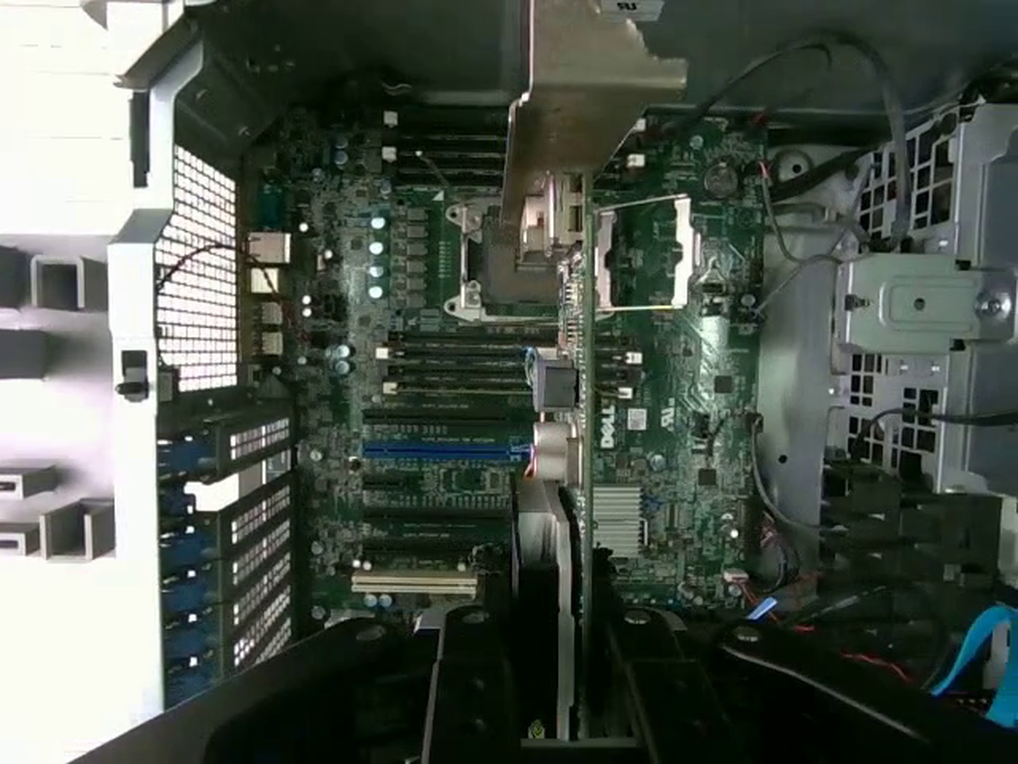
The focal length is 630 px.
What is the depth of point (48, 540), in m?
0.366
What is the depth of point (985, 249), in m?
0.310
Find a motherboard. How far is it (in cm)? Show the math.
Location: (422, 330)
Endpoints: (261, 364), (756, 364)
Size in the image = 756 − 261 = 495 px
Physical size ≈ 30.3 cm
Distance = focal length × physical size ÷ size in the image = 630 × 30.3 ÷ 495 = 38.6 cm
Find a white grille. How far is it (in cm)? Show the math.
Location: (196, 301)
Endpoints: (197, 158), (197, 389)
Size in the image = 389 − 158 = 231 px
Physical size ≈ 11.0 cm
Distance = focal length × physical size ÷ size in the image = 630 × 11.0 ÷ 231 = 30.0 cm
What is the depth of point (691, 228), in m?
0.330
